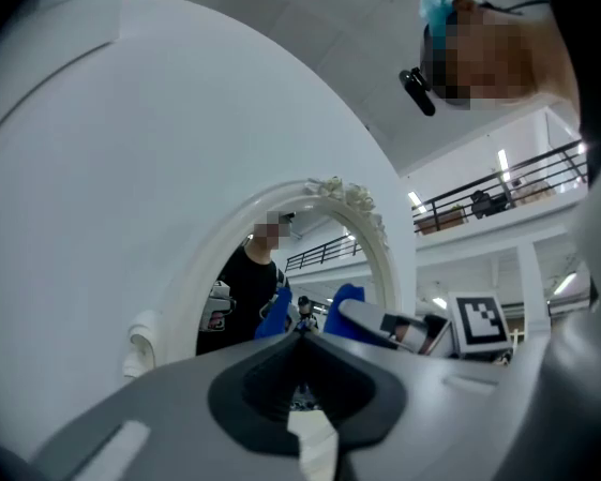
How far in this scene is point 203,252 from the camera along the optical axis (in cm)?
20.2

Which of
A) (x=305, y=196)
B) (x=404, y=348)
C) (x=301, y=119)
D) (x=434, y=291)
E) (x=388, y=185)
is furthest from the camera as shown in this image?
(x=434, y=291)

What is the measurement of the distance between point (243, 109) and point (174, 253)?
14.07 inches

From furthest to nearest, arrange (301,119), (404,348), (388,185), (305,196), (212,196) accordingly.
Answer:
(388,185)
(301,119)
(305,196)
(212,196)
(404,348)

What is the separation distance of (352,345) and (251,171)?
0.302 metres

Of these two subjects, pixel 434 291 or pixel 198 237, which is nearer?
pixel 198 237

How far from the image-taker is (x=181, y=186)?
21.7cm

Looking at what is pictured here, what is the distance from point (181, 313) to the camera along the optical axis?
166mm

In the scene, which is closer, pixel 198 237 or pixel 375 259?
pixel 198 237

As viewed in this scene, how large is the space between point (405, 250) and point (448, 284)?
12.030ft

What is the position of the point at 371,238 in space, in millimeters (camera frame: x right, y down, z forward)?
(200, -8, 437)

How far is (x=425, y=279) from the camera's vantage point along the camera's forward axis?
110.33 inches

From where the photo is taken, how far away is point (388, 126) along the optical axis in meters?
3.223

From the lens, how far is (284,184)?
1.003ft

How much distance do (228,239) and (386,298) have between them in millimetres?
445

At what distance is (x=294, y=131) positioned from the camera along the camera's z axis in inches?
15.27

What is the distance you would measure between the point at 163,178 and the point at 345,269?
3.627m

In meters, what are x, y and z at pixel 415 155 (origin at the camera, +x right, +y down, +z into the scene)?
(2.762, -2.095, 3.231)

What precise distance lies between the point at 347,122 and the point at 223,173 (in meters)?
0.680

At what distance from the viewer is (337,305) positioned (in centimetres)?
19.2

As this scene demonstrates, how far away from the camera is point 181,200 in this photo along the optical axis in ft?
0.700

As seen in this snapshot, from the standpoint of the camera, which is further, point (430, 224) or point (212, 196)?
point (430, 224)

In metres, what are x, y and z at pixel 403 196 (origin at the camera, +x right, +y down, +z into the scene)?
(0.564, -0.249, 0.795)
